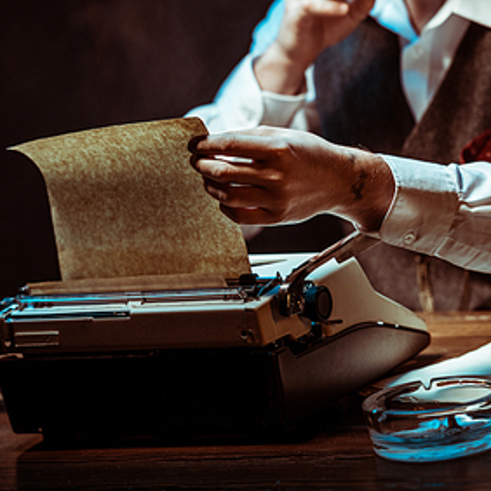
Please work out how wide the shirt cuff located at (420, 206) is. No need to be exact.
Roughly 65 mm.
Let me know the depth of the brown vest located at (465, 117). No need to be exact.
Roughly 1650 mm.
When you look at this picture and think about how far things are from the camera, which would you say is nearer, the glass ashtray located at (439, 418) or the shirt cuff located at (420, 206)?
It's the glass ashtray.
